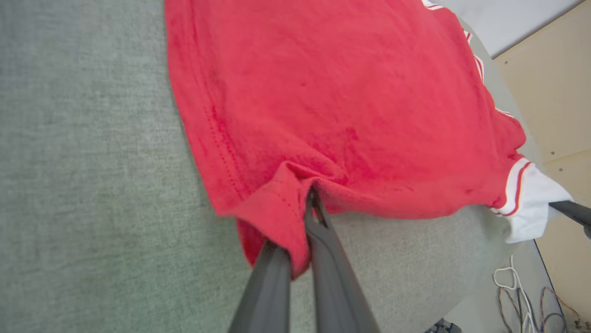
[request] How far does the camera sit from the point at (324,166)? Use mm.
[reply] ~134 mm
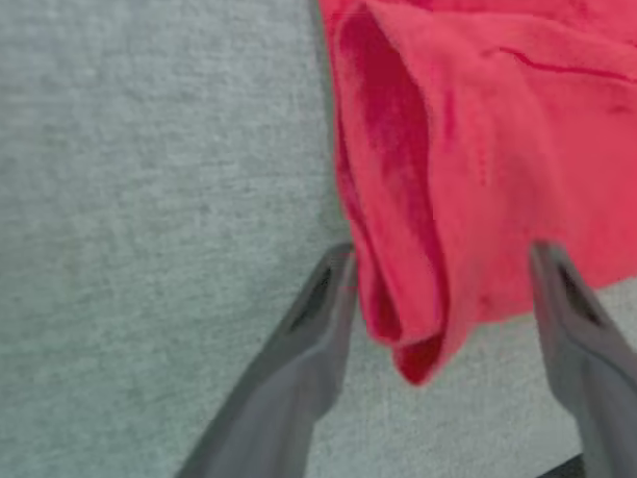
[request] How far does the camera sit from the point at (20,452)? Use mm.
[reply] ~96 mm
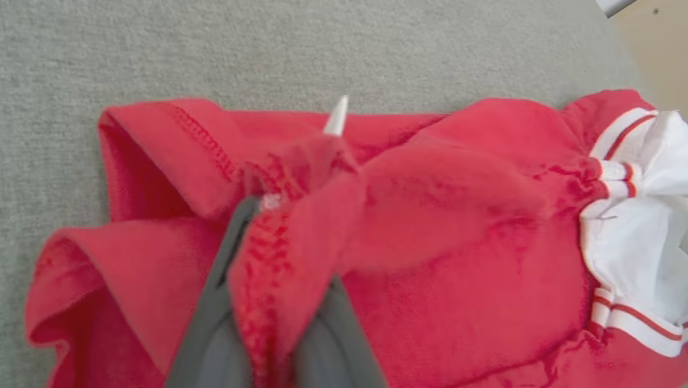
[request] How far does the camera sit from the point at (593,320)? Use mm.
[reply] ~283 mm
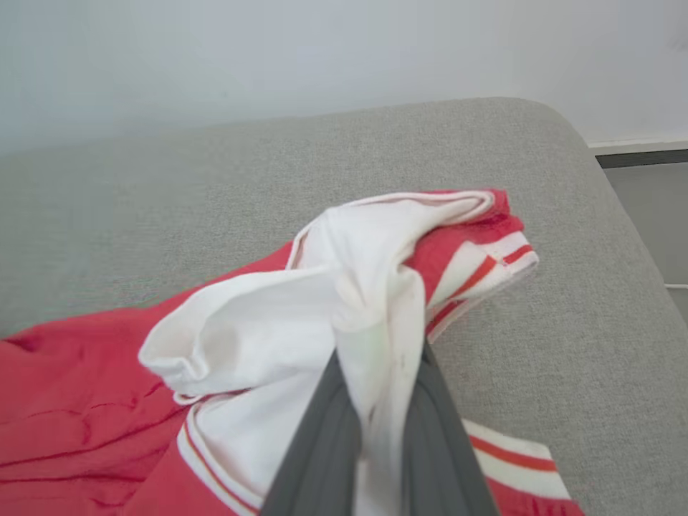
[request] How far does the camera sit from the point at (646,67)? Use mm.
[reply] ~548 mm
